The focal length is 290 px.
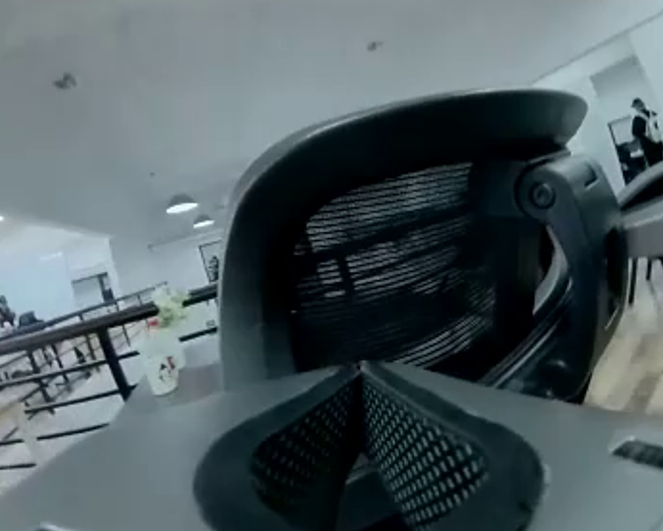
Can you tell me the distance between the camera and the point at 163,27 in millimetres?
1933

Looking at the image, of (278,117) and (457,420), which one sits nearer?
(457,420)

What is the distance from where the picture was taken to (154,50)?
2.122 m

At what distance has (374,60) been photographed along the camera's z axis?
3110 millimetres

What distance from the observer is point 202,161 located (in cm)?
416.4

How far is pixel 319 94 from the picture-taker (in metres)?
3.521

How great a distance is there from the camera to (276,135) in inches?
162.54

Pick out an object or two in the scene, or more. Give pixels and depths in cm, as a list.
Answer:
- white vase (160, 367): 88.9 cm

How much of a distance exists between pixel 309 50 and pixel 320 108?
1.088 m

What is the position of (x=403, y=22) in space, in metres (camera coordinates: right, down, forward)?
(0.789, -2.821, 2.570)

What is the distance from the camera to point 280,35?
8.006 feet

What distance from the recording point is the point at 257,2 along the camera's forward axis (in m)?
2.006

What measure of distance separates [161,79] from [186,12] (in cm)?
83.5

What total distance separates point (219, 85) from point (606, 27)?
13.714 ft

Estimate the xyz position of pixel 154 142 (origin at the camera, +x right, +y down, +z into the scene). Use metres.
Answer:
(-2.409, -1.550, 3.366)

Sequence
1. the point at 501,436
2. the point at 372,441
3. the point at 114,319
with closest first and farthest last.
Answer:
the point at 501,436 < the point at 372,441 < the point at 114,319

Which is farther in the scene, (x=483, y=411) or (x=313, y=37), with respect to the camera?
(x=313, y=37)

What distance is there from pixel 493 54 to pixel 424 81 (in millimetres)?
1187
